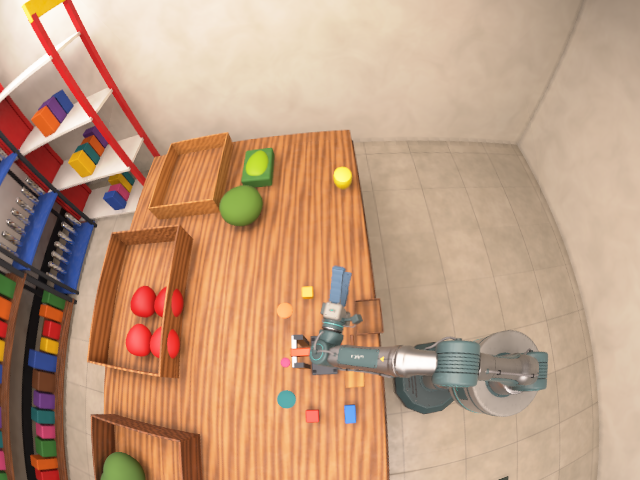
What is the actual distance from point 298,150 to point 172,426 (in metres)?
1.86

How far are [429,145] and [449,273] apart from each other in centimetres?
154.6

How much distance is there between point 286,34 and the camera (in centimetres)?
186.2

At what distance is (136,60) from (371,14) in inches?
81.71

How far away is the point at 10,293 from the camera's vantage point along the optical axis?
1.49m

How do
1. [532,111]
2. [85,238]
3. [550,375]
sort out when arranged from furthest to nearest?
1. [85,238]
2. [532,111]
3. [550,375]

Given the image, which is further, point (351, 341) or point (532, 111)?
point (532, 111)

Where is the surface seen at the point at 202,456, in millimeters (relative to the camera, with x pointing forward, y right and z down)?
(1026, -582, 1073)

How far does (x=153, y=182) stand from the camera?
1.86 metres

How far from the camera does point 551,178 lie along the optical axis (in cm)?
237.6

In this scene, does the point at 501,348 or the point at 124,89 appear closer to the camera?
the point at 501,348

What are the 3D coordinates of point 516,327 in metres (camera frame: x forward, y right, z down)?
(1.961, 1.706, 0.760)

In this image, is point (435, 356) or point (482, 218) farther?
point (482, 218)

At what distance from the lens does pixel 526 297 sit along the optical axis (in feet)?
6.79

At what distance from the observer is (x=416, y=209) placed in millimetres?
2565

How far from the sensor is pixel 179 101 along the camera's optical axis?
2.33 meters

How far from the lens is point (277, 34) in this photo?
1.85 meters

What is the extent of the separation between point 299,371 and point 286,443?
1.198ft

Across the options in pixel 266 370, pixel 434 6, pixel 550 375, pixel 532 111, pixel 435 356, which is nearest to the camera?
pixel 435 356

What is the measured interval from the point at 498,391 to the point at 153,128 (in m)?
3.52

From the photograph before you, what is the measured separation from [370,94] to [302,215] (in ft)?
5.31

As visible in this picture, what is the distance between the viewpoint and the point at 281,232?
157.6cm

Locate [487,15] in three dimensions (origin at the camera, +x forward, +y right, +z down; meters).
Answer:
(1.561, 1.425, -1.910)
